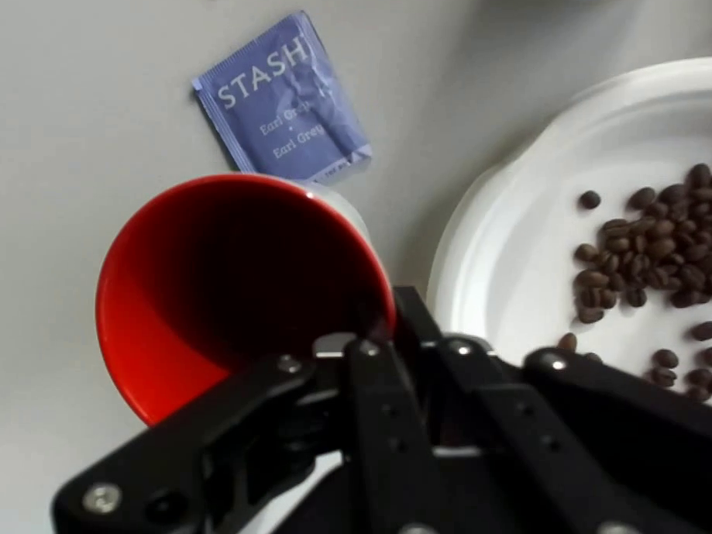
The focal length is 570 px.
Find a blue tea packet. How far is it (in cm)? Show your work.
Pixel: (273, 101)
Edges: (247, 44), (314, 179)
Apparent span = sqrt((314 - 247)^2 + (179 - 44)^2) = 151 px
Real span ≈ 7.2 cm
Depth = focal length * real span / apparent span = 570 * 7.2 / 151 = 27.2 cm
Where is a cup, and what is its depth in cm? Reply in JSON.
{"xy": [242, 273], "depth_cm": 23.6}
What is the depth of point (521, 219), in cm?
26.3
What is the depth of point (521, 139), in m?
0.26
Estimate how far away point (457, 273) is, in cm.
25.6
